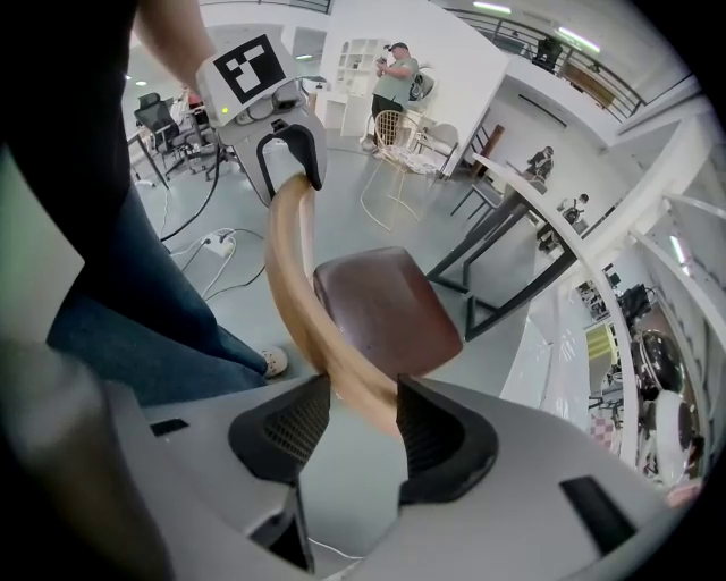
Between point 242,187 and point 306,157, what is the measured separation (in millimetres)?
1560

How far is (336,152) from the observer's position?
1.91 meters

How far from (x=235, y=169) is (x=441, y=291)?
2.24m

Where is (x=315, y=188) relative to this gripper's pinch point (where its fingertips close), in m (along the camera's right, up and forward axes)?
(-0.065, 0.205, 0.117)

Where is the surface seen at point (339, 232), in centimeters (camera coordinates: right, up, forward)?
(-17.6, 41.8, 114.4)

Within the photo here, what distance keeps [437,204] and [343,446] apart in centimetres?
217.7

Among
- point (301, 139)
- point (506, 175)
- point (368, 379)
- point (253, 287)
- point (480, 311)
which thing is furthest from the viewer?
point (480, 311)

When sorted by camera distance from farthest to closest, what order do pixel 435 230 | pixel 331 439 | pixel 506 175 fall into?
pixel 435 230 > pixel 331 439 > pixel 506 175

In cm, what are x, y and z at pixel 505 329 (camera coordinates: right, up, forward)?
(105.4, -28.2, 105.9)

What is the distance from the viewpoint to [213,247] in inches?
32.02

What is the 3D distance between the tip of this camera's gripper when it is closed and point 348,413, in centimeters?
70.3

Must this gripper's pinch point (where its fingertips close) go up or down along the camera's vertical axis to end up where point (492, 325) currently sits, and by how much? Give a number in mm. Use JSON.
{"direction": "down", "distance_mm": 115}

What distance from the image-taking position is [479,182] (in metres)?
2.96

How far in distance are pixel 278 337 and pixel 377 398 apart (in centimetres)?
74.0

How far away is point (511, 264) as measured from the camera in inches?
58.32

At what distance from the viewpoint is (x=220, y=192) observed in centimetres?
108.5

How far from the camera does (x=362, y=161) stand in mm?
1890

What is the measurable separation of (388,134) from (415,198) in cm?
126.1

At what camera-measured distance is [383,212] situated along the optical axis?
1376mm

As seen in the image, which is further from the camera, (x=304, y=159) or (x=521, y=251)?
(x=521, y=251)

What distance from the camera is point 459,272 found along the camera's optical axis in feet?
3.96

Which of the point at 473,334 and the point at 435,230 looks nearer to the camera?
the point at 473,334

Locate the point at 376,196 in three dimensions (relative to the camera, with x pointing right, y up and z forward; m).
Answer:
(0.103, 0.900, 1.489)

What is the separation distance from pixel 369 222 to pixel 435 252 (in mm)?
563

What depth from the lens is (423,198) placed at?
1.71 m

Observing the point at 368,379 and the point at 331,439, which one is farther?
the point at 331,439

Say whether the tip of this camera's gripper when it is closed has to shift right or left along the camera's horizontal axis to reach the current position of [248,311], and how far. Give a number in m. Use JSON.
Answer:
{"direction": "left", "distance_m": 0.556}
